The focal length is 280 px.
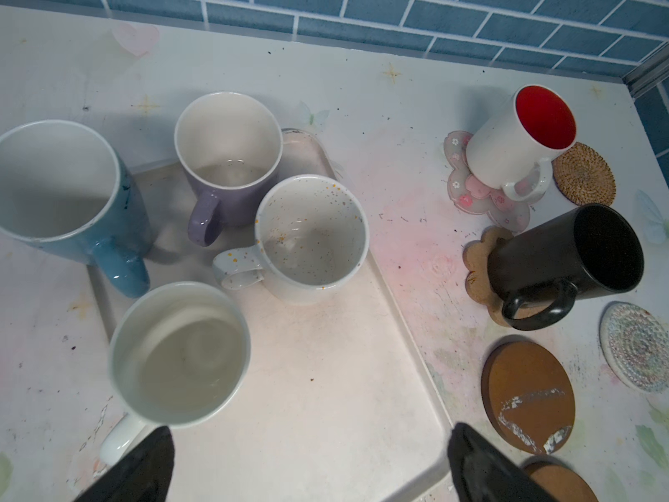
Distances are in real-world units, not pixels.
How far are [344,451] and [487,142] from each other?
0.365 metres

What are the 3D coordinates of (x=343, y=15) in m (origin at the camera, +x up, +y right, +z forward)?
(0.308, 0.011, 0.416)

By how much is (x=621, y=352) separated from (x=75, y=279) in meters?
0.623

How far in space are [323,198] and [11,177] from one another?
0.223 meters

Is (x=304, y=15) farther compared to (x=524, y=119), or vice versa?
(x=304, y=15)

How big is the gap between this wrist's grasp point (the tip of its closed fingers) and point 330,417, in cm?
20.0

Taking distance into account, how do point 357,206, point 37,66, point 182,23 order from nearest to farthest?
point 357,206, point 37,66, point 182,23

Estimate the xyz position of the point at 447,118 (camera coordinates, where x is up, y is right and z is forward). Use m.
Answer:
(0.176, 0.159, 0.428)

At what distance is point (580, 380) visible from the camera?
14.09 inches

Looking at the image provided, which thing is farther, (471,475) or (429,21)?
(429,21)

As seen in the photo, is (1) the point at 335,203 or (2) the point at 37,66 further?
(2) the point at 37,66

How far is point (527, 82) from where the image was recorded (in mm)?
503

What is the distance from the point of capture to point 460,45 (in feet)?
1.630

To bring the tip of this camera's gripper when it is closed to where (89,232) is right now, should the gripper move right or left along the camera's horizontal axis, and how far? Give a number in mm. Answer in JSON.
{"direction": "left", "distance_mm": 152}

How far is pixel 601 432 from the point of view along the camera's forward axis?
1.128ft

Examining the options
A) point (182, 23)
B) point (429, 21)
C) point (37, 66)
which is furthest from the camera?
point (429, 21)

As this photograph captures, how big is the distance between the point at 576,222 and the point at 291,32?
0.421m

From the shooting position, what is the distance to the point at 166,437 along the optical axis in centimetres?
8.1

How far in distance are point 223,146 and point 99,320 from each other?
200mm

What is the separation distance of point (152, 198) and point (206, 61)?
182 mm

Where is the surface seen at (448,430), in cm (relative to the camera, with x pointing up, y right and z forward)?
(-17.3, 11.6, 29.1)

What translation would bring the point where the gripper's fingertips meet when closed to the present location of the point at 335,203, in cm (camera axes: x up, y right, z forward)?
(9.4, 0.8, 15.9)

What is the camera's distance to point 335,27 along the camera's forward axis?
1.402 feet

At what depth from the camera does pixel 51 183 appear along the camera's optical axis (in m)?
0.204

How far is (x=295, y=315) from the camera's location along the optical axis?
0.286 meters

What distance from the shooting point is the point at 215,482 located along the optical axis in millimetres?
227

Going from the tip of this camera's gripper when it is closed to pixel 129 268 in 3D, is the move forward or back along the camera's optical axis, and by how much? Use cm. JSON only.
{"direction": "forward", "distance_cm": 9.0}
